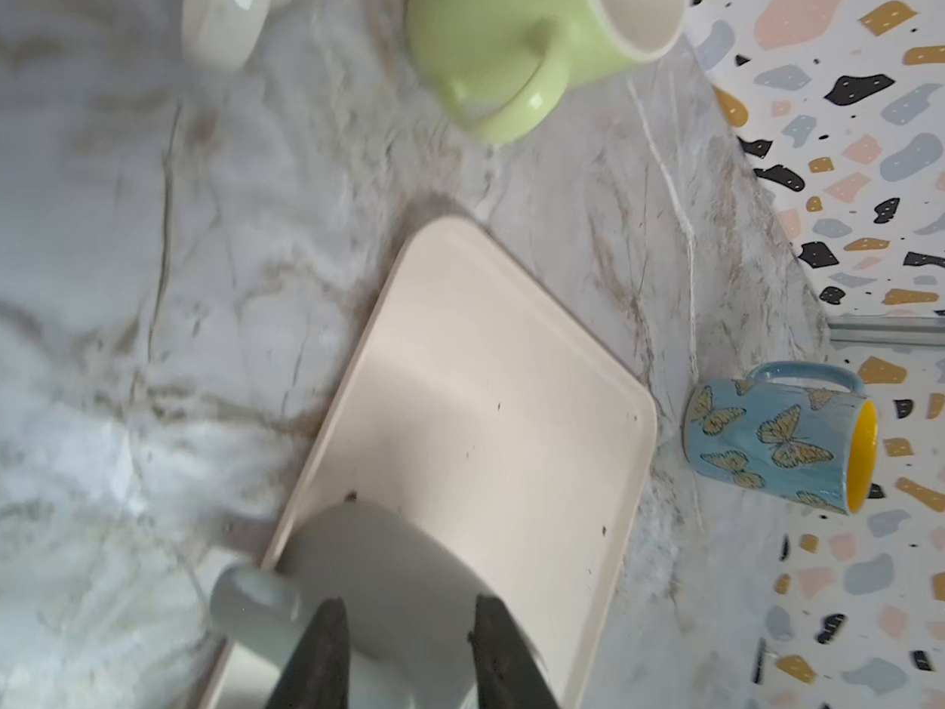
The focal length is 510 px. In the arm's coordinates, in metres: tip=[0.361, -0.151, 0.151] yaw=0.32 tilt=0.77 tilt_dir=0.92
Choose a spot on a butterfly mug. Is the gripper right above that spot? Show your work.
Butterfly mug: at (776, 438)
Spot straight below the gripper: (203, 454)
Gap right in the image ≈ 0.394 m
Gap up in the image ≈ -0.041 m (measured in the arm's xy plane; from this camera angle, the point appears above the landing spot)
Image right, in the arm's axes = (cos(yaw), sin(yaw)) = (cos(0.32), sin(0.32)) = (0.949, 0.315)
Image up, in the arm's axes = (-sin(yaw), cos(yaw)) = (-0.315, 0.949)
Move = gap right × image right + gap up × image up = 0.394 × (0.949, 0.315) + (-0.041) × (-0.315, 0.949) = (0.387, 0.085) m
Target = tip + move = (0.361, -0.151) + (0.387, 0.085) = (0.748, -0.066) m
Distance to move = √(0.387² + 0.085²) = 0.396 m
Lined up (within 0.02 m)? 0.396 ≥ 0.02, so no
